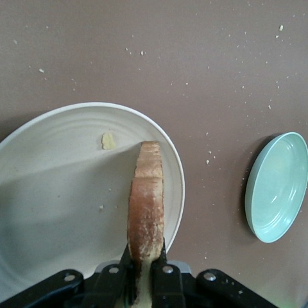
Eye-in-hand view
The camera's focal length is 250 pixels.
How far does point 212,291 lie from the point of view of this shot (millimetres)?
98
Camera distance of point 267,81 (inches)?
15.2
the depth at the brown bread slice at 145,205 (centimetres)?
12.3
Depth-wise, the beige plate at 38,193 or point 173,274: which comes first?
point 173,274
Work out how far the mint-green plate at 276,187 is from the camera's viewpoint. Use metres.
0.446
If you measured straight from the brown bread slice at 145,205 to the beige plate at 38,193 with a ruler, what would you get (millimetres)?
117
